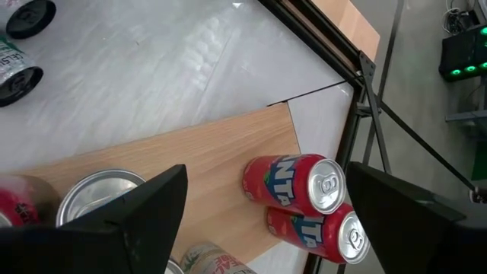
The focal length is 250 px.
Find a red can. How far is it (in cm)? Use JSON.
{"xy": [294, 183], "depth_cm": 24.4}
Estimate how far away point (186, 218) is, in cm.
29.4
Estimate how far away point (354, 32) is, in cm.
57.1
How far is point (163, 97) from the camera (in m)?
0.335
